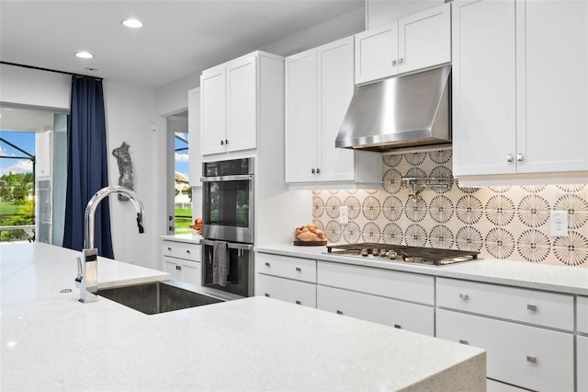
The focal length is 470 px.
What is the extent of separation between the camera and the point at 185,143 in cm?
634

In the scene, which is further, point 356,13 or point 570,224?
point 356,13

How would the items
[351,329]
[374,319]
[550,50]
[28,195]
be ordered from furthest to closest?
[28,195], [374,319], [550,50], [351,329]

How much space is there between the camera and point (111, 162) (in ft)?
18.6

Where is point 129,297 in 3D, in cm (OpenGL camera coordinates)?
(-75, -46, -216)

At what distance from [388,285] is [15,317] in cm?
194

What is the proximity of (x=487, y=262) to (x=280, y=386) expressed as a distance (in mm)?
2204

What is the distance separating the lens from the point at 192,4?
3529mm

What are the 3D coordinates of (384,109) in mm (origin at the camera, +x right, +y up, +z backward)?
(570, 547, -2986)

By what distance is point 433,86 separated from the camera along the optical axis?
281 cm

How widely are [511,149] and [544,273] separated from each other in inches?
26.1

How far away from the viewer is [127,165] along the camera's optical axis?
18.9 ft

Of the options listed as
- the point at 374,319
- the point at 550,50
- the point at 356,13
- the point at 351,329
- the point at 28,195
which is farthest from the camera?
the point at 28,195

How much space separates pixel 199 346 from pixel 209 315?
0.28 meters

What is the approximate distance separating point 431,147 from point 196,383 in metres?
2.62

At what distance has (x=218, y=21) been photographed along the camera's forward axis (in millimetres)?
3875

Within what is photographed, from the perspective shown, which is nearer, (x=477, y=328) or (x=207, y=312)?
(x=207, y=312)

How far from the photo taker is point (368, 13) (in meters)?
3.27

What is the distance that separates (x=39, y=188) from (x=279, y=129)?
10.1 ft

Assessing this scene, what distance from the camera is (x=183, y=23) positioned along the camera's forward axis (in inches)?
154

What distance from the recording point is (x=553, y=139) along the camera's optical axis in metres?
2.38

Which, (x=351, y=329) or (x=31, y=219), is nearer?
(x=351, y=329)

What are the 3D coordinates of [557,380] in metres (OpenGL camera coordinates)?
(1.18, -0.83, -2.13)
